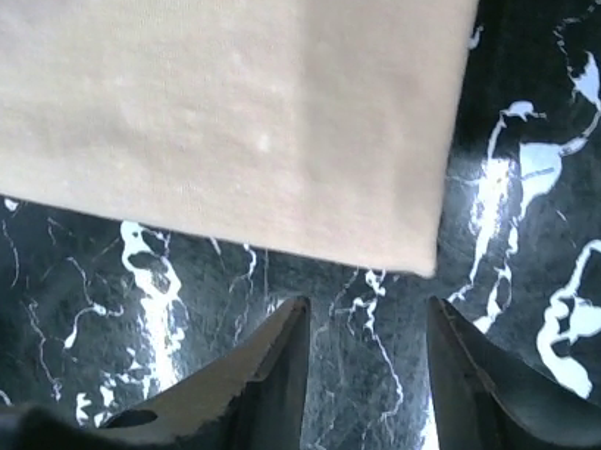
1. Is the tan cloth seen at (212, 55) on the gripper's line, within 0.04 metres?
no
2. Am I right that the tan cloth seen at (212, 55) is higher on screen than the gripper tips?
Yes.
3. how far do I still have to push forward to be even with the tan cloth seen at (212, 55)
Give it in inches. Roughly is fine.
3 inches more.
